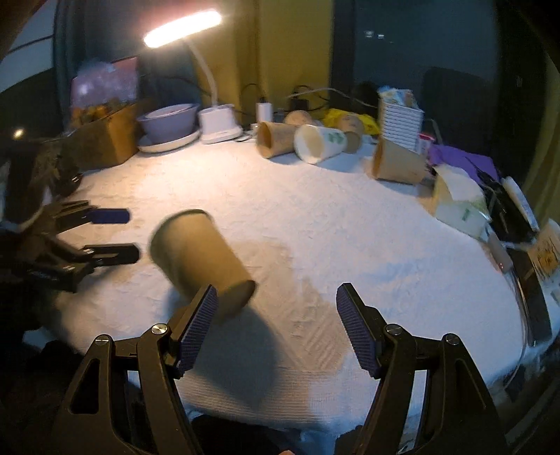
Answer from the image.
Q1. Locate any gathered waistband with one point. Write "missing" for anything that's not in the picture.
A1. missing

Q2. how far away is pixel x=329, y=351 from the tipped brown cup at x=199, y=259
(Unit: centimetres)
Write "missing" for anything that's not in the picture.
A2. About 11.9cm.

